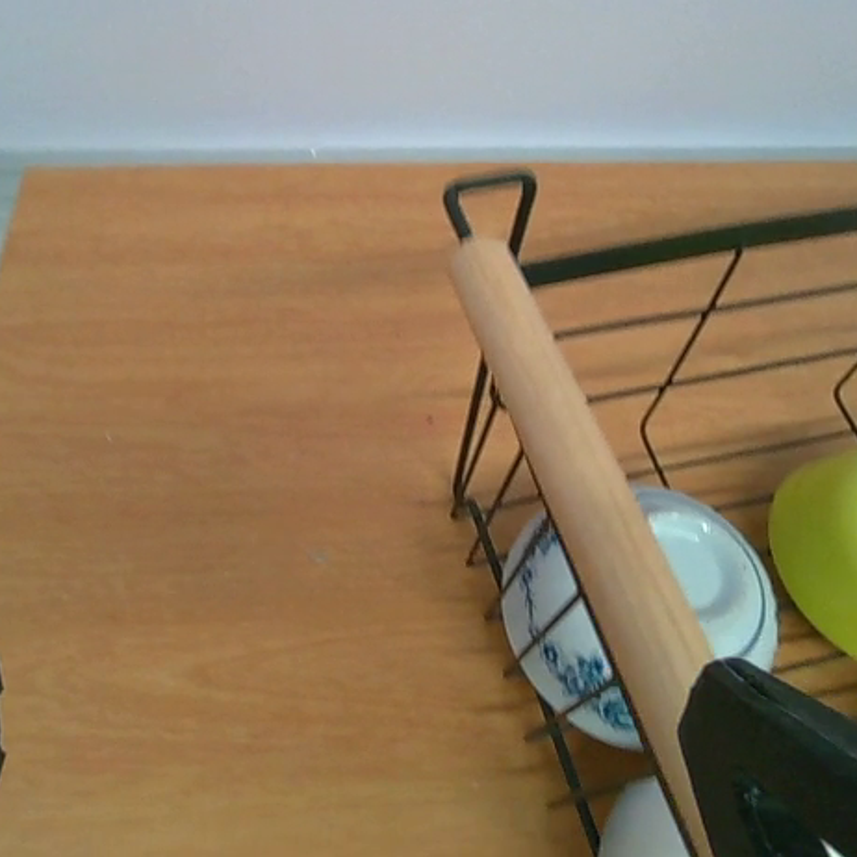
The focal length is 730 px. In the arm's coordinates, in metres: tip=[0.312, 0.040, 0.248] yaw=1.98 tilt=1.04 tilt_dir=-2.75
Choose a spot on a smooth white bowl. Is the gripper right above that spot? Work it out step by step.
Smooth white bowl: at (720, 574)
Spot straight below the gripper: (319, 848)
Offset right in the image ≈ 0.155 m
Offset up in the image ≈ 0.092 m
Image right, in the arm's axes = (cos(yaw), sin(yaw)) = (cos(1.98), sin(1.98)) = (-0.398, 0.917)
Image up, in the arm's axes = (-sin(yaw), cos(yaw)) = (-0.917, -0.398)
Move = offset right × image right + offset up × image up = 0.155 × (-0.398, 0.917) + 0.092 × (-0.917, -0.398) = (-0.146, 0.106) m
Target = tip + move = (0.312, 0.040) + (-0.146, 0.106) = (0.166, 0.146) m
Length of the move = √((-0.146)² + 0.106²) = 0.180 m
Lined up (within 0.02 m)? 0.180 ≥ 0.02, so no
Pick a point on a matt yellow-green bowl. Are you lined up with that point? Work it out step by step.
Matt yellow-green bowl: at (852, 520)
Spot straight below the gripper: (319, 848)
Offset right in the image ≈ 0.228 m
Offset up in the image ≈ 0.123 m
Image right, in the arm's axes = (cos(yaw), sin(yaw)) = (cos(1.98), sin(1.98)) = (-0.398, 0.917)
Image up, in the arm's axes = (-sin(yaw), cos(yaw)) = (-0.917, -0.398)
Move = offset right × image right + offset up × image up = 0.228 × (-0.398, 0.917) + 0.123 × (-0.917, -0.398) = (-0.204, 0.160) m
Target = tip + move = (0.312, 0.040) + (-0.204, 0.160) = (0.108, 0.200) m
Length of the move = √((-0.204)² + 0.160²) = 0.259 m
Lined up (within 0.02 m)? 0.259 ≥ 0.02, so no
